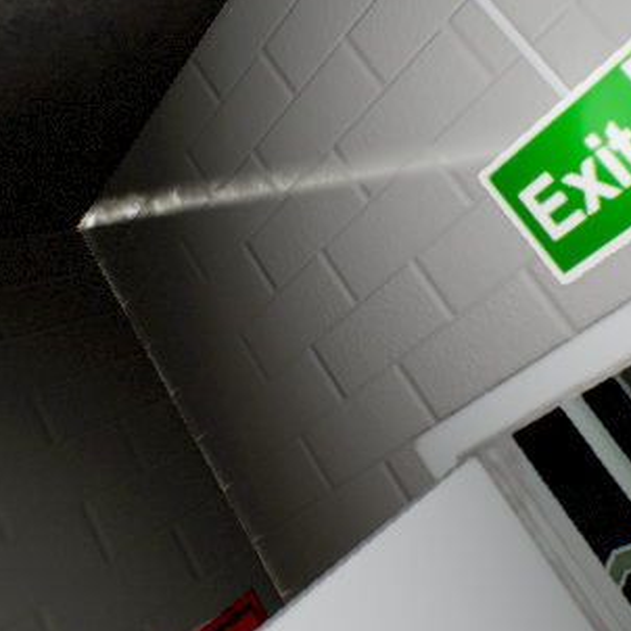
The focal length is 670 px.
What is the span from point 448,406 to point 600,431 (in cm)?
274

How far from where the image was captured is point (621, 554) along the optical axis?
13.1ft

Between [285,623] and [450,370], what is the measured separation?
0.63 m

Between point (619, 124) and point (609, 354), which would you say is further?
point (609, 354)

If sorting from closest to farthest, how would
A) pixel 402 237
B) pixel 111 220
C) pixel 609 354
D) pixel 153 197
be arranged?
pixel 609 354 < pixel 402 237 < pixel 153 197 < pixel 111 220

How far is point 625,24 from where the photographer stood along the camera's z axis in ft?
3.72

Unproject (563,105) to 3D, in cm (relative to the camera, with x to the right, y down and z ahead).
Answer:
(46, -40, 121)

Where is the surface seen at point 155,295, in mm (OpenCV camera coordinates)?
(-503, -76, 2120)

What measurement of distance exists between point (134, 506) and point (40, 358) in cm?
50

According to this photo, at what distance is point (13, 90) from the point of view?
5.06ft

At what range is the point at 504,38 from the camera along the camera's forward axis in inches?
49.9

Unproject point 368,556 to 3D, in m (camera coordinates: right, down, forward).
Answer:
(0.10, 0.43, 1.30)

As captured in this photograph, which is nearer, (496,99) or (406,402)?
(496,99)

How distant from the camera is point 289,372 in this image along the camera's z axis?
1.84 metres

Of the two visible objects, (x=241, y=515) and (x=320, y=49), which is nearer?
(x=320, y=49)

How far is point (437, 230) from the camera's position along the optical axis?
4.81ft

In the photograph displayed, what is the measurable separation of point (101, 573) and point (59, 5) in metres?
1.37

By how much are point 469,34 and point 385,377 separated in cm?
81

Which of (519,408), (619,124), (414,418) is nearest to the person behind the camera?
(619,124)

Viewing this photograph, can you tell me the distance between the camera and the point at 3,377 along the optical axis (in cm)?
188

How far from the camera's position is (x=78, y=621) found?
1.71 meters

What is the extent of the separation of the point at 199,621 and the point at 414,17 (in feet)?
5.26

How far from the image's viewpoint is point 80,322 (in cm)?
211
